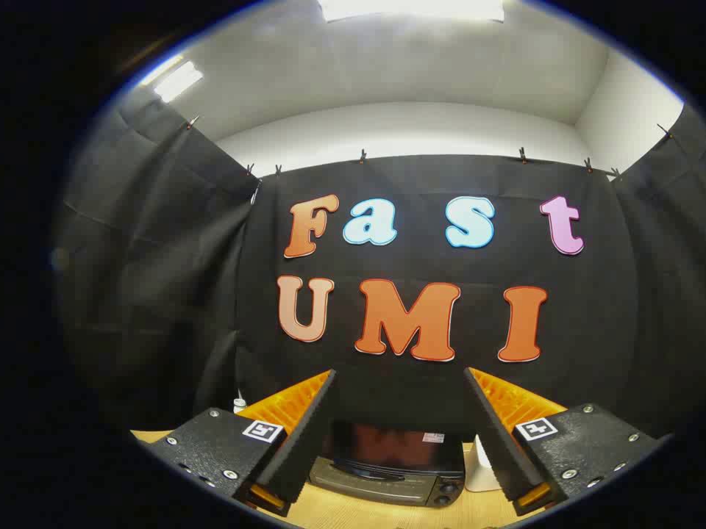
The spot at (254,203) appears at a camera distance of 50 inches.
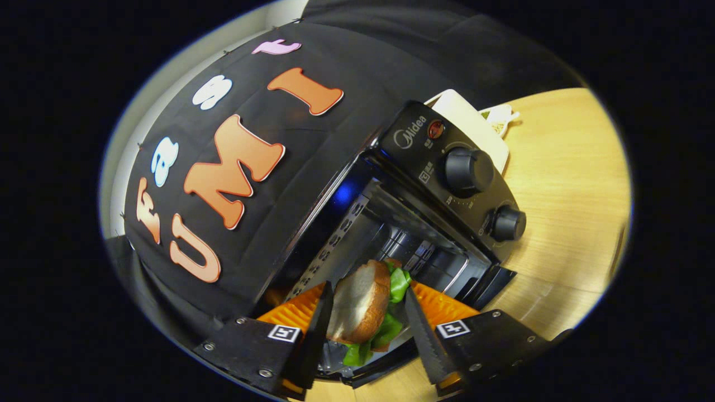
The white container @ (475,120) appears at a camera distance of 8 inches.
